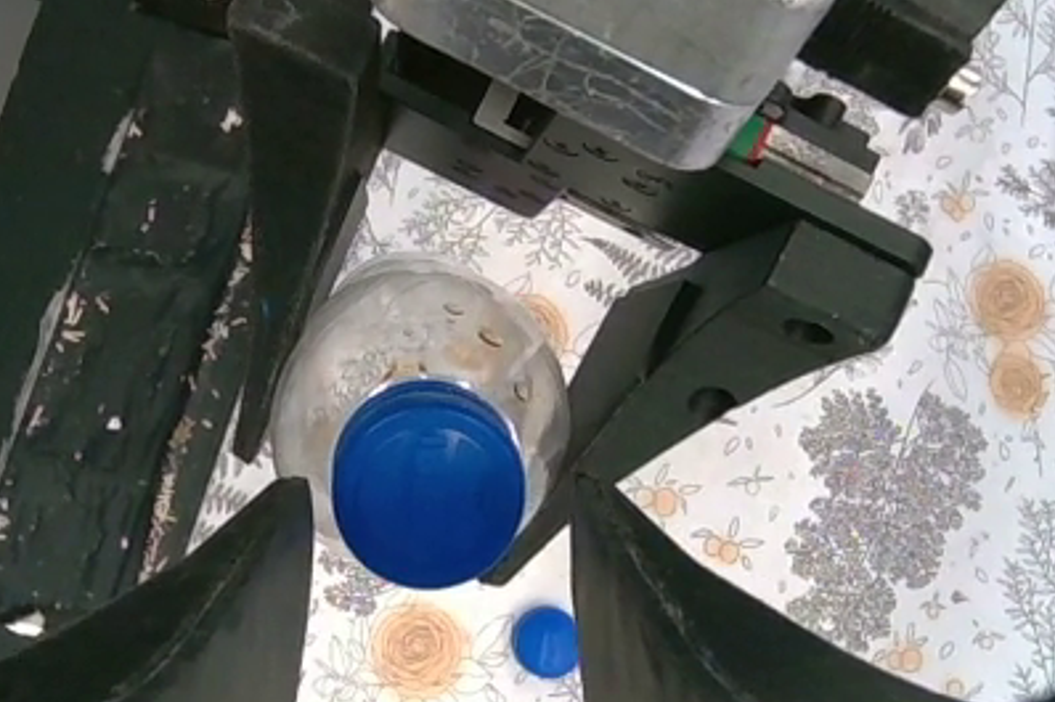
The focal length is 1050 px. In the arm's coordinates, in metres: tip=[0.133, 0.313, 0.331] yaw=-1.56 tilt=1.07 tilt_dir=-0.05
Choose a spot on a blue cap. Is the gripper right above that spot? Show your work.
Blue cap: pixel (430, 475)
Where the gripper would land: (437, 503)
Gap right in the picture ≈ -0.002 m
Gap up in the picture ≈ 0.004 m
Picture right, in the arm's axes = (cos(yaw), sin(yaw)) = (cos(-1.56), sin(-1.56)) = (0.011, -1.000)
Picture up, in the arm's axes = (-sin(yaw), cos(yaw)) = (1.000, 0.011)
Move = gap right × picture right + gap up × picture up = -0.002 × (0.011, -1.000) + 0.004 × (1.000, 0.011) = (0.004, 0.002) m
Goal = tip + move = (0.133, 0.313) + (0.004, 0.002) = (0.137, 0.315) m
Length of the move = √(0.004² + 0.002²) = 0.004 m
Lined up (within 0.02 m)? 0.004 < 0.02, so yes
